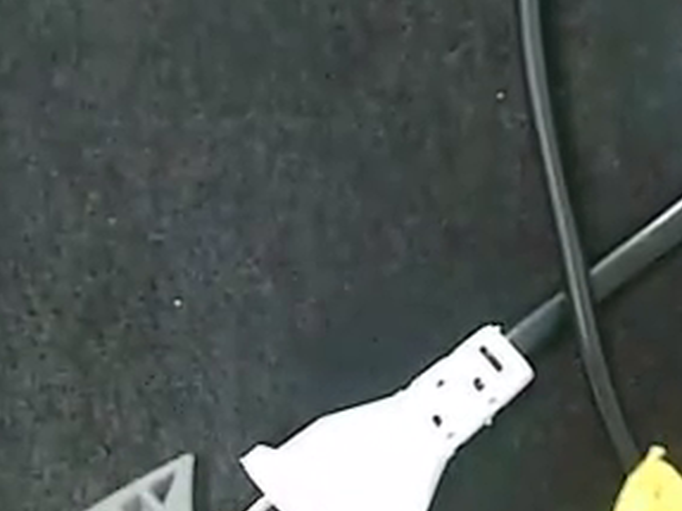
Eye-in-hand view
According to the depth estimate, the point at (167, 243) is 14.8 cm from the camera.
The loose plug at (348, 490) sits 13.7 cm from the camera.
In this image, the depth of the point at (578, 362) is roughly 15.0 cm.
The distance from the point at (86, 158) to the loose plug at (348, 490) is 5.7 cm.
